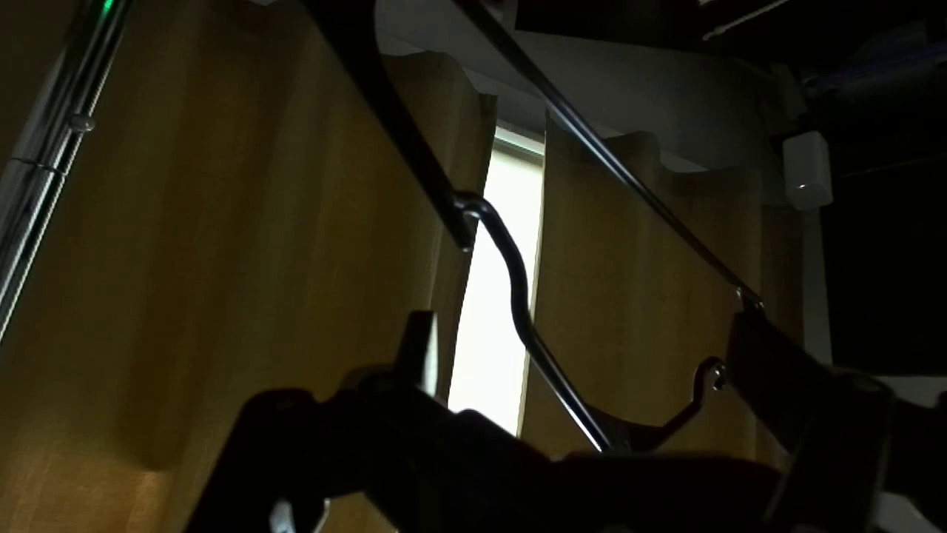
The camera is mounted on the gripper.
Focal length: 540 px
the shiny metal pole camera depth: 27.3 cm
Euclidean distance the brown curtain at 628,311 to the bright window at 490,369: 37.2 cm
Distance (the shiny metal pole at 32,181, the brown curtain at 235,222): 79.5 cm
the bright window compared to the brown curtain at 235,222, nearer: the brown curtain
